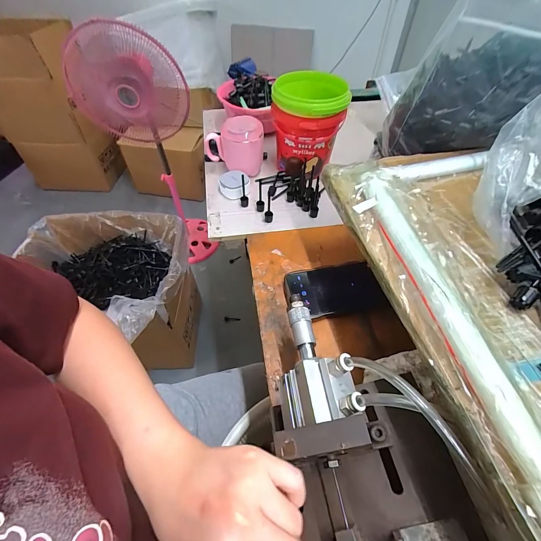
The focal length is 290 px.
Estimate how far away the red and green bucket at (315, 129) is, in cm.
55.1
